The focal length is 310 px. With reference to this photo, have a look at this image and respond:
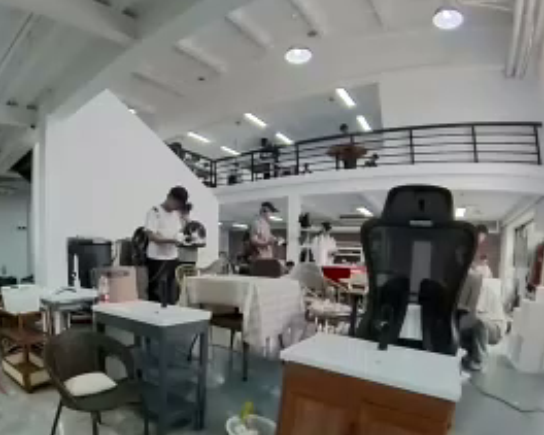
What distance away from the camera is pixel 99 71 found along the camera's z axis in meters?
2.360

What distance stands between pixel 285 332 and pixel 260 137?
22.122 feet

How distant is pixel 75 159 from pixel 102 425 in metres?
3.036

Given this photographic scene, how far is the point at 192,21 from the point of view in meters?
2.017

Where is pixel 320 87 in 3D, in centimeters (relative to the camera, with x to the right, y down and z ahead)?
(110.4, -272.7, 706.7)

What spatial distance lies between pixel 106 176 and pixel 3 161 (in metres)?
1.865

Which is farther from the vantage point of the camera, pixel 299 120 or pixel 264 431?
pixel 299 120

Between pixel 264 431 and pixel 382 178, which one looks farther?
pixel 382 178

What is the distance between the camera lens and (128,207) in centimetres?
415.4

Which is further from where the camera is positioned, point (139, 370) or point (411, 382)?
point (139, 370)

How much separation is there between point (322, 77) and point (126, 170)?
4779mm

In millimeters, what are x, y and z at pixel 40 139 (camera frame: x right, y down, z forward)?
(-2472, -1064, 2944)

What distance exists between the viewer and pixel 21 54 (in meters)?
2.116

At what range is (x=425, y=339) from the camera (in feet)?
4.684

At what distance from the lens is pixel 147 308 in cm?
188.5

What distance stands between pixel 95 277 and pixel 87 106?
7.420 ft

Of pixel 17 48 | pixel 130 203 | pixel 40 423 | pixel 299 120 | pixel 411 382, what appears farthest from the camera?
pixel 299 120

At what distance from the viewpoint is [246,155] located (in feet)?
27.682

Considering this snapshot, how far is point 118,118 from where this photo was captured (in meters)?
4.239

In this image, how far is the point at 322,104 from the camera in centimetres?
773.7

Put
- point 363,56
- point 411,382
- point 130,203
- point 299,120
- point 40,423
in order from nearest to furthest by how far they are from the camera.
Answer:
point 411,382, point 40,423, point 130,203, point 363,56, point 299,120

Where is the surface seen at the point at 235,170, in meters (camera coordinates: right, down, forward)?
(-0.900, -1.249, 8.503)

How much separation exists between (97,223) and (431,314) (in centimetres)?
357.9
